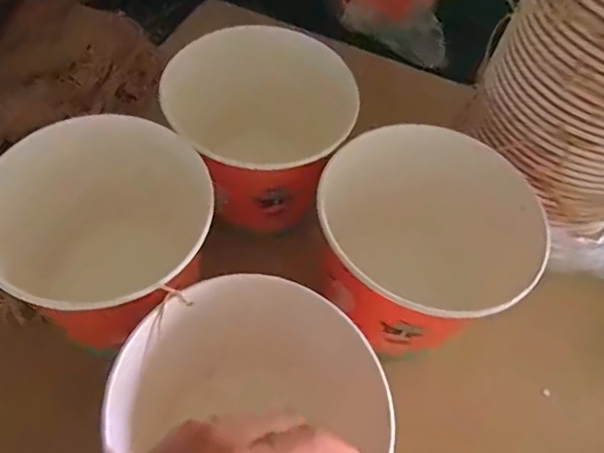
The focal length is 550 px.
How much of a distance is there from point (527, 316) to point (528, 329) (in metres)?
0.01

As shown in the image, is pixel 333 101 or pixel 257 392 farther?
pixel 333 101

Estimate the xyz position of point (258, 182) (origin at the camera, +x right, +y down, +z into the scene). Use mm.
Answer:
(-37, -37, 461)

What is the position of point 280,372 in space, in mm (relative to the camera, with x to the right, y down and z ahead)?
(-14, 91, 348)

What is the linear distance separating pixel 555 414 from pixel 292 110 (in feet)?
1.08

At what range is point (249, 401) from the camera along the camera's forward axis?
34.4 cm

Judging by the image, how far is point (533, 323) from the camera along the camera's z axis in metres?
0.52

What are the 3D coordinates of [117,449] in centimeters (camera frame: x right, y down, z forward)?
(-10.3, 12.4, 30.6)

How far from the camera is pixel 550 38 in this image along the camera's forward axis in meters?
0.39

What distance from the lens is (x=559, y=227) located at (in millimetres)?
495

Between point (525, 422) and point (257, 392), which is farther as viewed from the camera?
point (525, 422)

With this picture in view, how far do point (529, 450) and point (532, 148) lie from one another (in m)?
0.23

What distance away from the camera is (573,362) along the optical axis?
50.0 cm

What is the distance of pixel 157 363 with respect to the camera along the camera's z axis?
349 mm

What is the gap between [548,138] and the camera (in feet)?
1.40

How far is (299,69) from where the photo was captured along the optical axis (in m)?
0.46

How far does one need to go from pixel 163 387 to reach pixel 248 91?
24.0 cm

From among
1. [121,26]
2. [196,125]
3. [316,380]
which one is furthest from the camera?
[121,26]

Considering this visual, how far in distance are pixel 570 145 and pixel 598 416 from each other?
22.3 cm

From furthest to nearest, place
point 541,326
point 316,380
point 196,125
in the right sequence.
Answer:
point 541,326 > point 196,125 > point 316,380

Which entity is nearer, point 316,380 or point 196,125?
point 316,380

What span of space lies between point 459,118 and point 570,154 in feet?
0.78

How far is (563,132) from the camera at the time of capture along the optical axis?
0.42 metres
